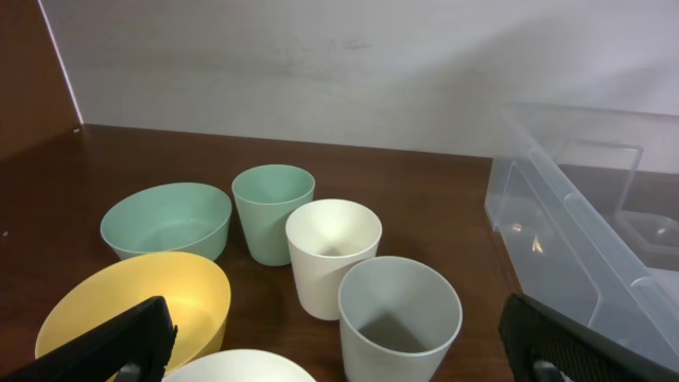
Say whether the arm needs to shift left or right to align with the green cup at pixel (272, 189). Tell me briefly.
Left, that's it.
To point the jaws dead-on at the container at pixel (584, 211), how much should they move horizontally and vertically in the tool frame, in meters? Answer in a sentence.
To center the container at pixel (584, 211) on the tool axis, the gripper moves 0.148 m right and 0.030 m down.
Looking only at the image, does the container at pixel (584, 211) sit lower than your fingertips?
No.
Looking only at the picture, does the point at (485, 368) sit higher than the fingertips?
No.
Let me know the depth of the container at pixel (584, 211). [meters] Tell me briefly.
Roughly 0.208 m.
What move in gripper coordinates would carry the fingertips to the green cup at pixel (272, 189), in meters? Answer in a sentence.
Go 0.074 m left, 0.089 m down and 0.264 m forward.
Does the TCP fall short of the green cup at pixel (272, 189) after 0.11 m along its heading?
Yes.
